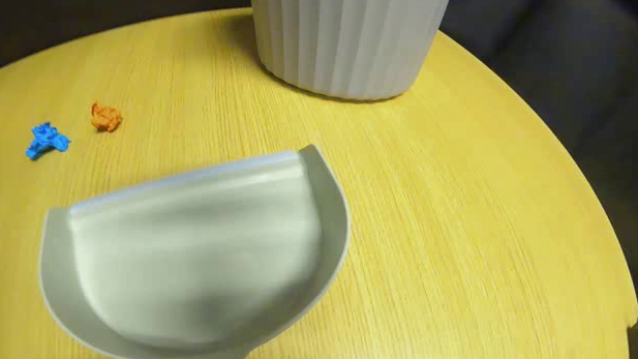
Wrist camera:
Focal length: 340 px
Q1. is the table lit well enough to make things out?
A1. Yes, the tabletop is bright and the objects on it are easy to make out.

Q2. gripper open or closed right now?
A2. can't tell, no fingers visible

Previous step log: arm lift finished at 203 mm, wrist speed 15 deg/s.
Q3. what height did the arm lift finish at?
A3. 203 mm

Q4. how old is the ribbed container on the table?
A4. can't tell from the photo

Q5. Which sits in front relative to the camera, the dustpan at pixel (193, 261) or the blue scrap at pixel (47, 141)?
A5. Pretty sure it's the dustpan.

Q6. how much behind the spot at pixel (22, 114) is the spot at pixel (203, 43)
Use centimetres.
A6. Just about 10.9 centimetres.

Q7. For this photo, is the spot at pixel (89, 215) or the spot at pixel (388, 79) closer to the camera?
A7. That's the spot at pixel (89, 215).

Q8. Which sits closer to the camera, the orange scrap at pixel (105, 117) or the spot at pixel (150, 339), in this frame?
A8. It looks like the spot at pixel (150, 339) is nearer.

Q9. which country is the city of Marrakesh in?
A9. Morocco

